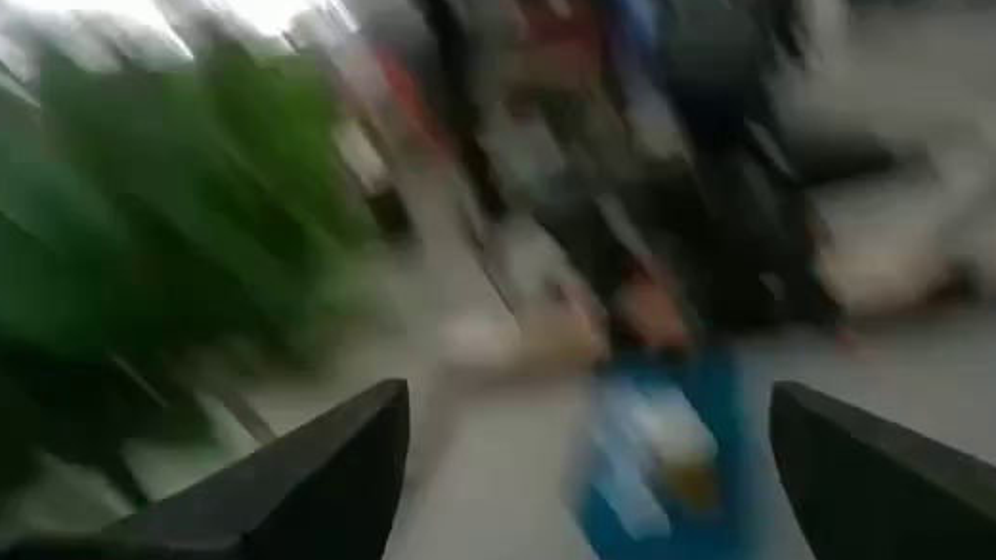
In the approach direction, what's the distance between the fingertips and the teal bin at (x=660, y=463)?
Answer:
Approximately 32.5 cm
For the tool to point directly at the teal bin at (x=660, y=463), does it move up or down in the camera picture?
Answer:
Down
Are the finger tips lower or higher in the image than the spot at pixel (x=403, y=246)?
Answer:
Lower
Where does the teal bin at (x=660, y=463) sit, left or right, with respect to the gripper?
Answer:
Right
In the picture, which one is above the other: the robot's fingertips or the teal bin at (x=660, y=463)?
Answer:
The robot's fingertips
